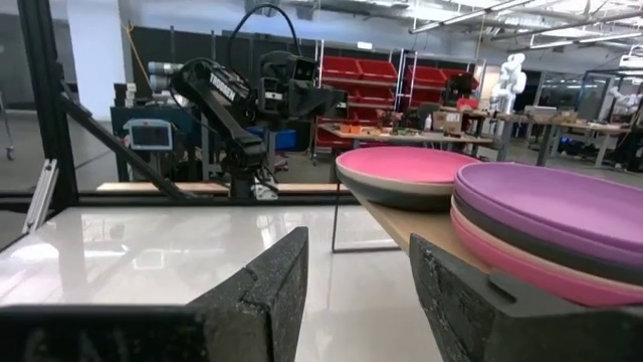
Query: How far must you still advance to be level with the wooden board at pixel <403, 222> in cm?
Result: 22 cm.
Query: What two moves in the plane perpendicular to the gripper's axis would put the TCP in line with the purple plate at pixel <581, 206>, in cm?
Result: 24 cm to the right, then 8 cm down.
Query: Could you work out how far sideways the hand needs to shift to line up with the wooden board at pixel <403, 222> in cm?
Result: 8 cm to the right.
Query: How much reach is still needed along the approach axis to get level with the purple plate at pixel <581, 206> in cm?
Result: 19 cm.
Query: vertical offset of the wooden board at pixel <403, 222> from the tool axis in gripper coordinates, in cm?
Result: 11 cm down.
